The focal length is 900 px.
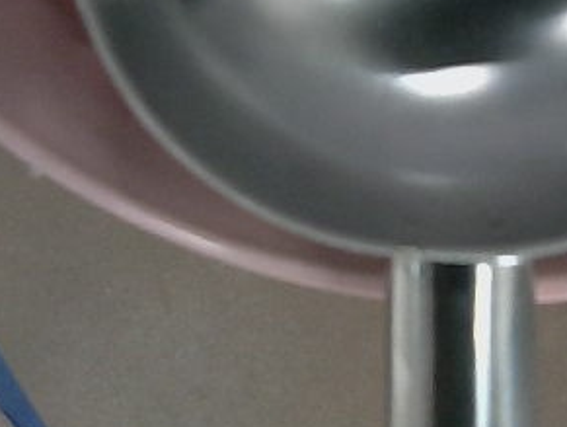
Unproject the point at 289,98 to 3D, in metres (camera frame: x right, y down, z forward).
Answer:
(0.001, -0.015, 0.120)

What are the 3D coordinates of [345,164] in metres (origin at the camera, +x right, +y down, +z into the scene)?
(0.008, -0.006, 0.116)

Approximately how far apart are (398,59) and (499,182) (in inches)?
0.88

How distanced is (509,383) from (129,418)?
168mm

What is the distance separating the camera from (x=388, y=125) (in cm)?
11.7

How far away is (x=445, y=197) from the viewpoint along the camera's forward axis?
0.11 meters

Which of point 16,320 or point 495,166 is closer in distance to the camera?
point 495,166

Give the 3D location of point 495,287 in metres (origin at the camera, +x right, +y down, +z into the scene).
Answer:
(0.024, 0.008, 0.101)

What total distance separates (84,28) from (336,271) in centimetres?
5.7

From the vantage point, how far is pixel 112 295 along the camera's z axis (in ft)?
0.79

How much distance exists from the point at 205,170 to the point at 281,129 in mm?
11

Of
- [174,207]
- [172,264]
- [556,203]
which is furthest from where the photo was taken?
[172,264]

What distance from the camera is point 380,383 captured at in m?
0.23

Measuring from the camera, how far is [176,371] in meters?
0.24

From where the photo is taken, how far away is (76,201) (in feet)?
0.77

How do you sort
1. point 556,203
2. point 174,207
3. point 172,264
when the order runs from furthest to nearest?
point 172,264
point 174,207
point 556,203

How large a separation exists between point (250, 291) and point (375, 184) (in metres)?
0.12

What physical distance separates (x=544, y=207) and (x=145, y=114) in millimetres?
52

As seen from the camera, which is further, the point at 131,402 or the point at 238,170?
the point at 131,402

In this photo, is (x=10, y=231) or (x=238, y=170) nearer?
(x=238, y=170)

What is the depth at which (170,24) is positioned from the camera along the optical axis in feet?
0.40

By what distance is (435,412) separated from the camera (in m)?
0.10

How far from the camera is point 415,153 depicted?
0.12 meters
